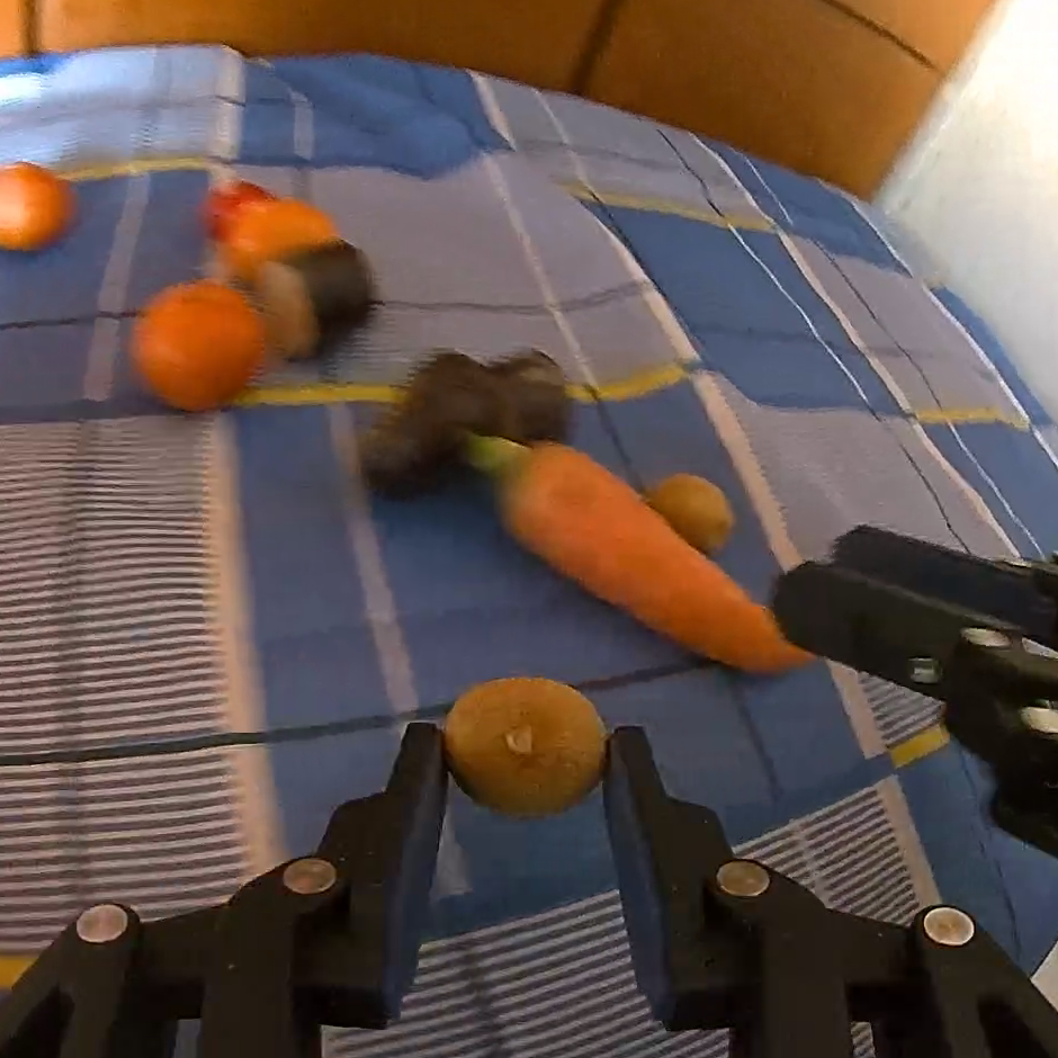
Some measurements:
How long is the carrot please? Reply in plain English.
It's about 4.4 inches long.
Give your best guess for how wide the small yellowish round fruit located at 523,741 is. Reply in plain English.
1.1 inches
Any idea how wide the carrot is? Reply in plain English.
I'd estimate 1.0 inches.
what depth is the carrot at
Reply in plain English.
Around 6.8 inches.
Work out how far the carrot located at 567,507 is from the small yellowish round fruit located at 523,741. Reply in plain English.
~3.0 inches
Quick one: depth of the small yellowish round fruit located at 523,741? Reply in plain English.
I'd estimate 4.5 inches.
